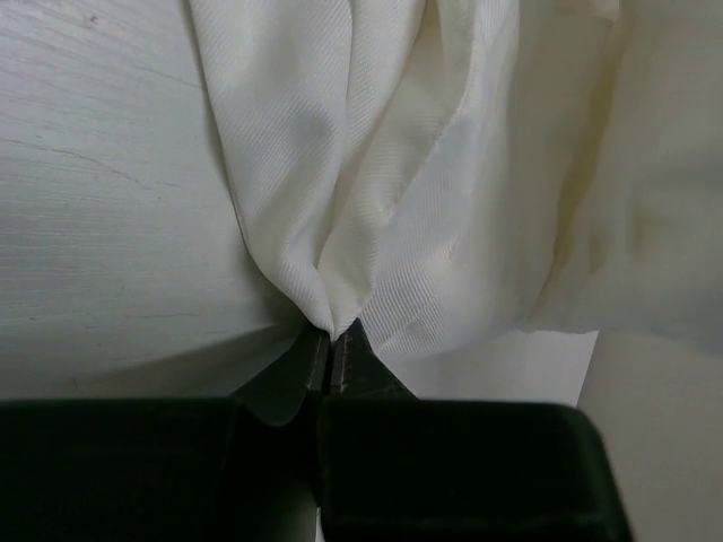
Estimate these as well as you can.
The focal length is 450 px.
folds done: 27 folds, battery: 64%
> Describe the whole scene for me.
A dark two-fingered gripper at the bottom of the view is pinching a piece of off-white ribbed fabric. The fabric hangs in folds above the fingertips and spreads out to the right. Behind it is a pale, scuffed surface with fine scratches, and the lighting is dim.
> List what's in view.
Black gripper fingers, an off-white cloth and a pale scratched surface.
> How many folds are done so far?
27 folds
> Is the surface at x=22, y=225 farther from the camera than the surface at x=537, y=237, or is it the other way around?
surface at x=537, y=237
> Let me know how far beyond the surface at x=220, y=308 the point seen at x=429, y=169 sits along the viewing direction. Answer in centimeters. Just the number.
2.1
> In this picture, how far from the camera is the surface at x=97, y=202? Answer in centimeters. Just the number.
8.7
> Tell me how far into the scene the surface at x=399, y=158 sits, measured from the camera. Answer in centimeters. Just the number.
13.3
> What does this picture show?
A close-up of a black gripper holding a bunched part of a cream-white fabric over a pale surface.
